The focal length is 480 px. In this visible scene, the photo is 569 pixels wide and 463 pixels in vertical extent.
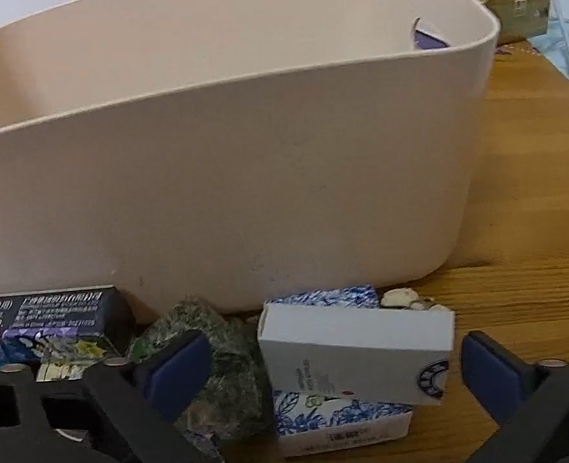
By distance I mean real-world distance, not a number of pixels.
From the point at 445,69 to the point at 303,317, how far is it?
8.8 cm

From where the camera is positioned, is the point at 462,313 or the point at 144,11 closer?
the point at 462,313

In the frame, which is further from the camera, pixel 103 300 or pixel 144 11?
pixel 144 11

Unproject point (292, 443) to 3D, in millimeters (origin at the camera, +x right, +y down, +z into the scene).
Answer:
(1, 73, 156)

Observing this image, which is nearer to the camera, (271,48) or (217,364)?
(217,364)

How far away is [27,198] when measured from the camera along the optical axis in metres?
0.150

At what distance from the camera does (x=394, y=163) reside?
158 mm

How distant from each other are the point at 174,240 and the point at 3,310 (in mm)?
87

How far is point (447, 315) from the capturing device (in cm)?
13.8

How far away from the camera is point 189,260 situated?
0.178 m

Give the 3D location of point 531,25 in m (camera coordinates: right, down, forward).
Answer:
(0.260, -0.223, 0.434)

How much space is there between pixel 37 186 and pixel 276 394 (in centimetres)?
10.8

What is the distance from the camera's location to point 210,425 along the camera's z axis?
0.149 meters

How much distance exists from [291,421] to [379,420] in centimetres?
3.0

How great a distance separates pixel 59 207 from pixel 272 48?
21.2 cm

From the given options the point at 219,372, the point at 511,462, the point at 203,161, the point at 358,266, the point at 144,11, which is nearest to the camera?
the point at 511,462

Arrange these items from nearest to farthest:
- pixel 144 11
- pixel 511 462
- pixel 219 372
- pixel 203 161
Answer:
pixel 511 462
pixel 203 161
pixel 219 372
pixel 144 11

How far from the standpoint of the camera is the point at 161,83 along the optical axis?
0.330 m

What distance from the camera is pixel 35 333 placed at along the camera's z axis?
167mm

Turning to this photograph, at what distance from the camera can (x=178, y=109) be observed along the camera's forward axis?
0.133m

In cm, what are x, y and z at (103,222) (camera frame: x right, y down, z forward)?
(-6.3, -0.3, 16.1)

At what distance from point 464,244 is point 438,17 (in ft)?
0.388

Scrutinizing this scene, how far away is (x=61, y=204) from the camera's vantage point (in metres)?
0.153
